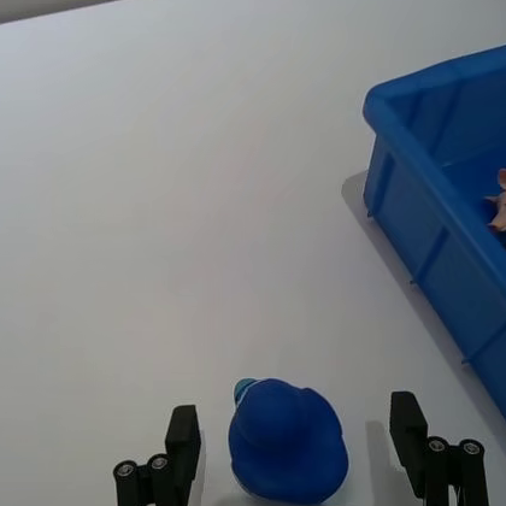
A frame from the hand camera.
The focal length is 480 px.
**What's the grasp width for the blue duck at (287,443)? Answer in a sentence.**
The blue duck at (287,443) is roughly 4.5 cm across.

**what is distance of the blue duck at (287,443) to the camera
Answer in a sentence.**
The camera sees the blue duck at (287,443) at a depth of 16.2 cm.

